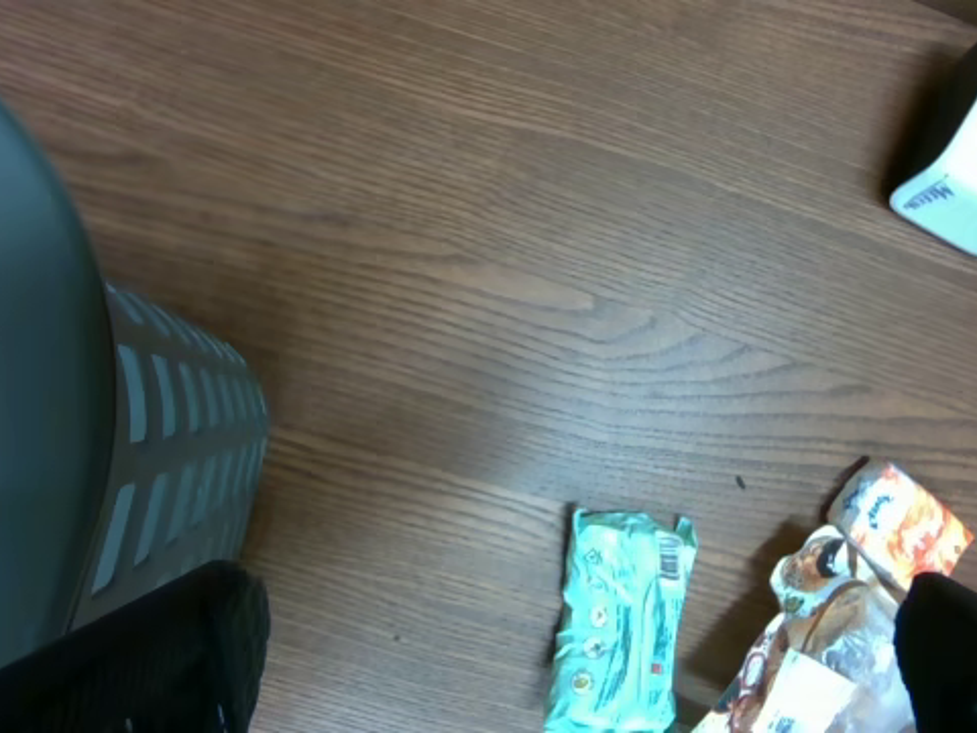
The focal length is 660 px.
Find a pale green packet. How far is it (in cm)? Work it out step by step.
Pixel: (627, 556)
Endpoints: (563, 618), (676, 632)
Span in the image = √((676 - 563)² + (632 - 618)²) = 114 px
Real span ≈ 6.3 cm
Depth = focal length · real span / span in the image = 660 · 6.3 / 114 = 36.5 cm
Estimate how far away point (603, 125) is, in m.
0.401
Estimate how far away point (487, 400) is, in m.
0.385
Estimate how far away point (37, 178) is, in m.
0.098
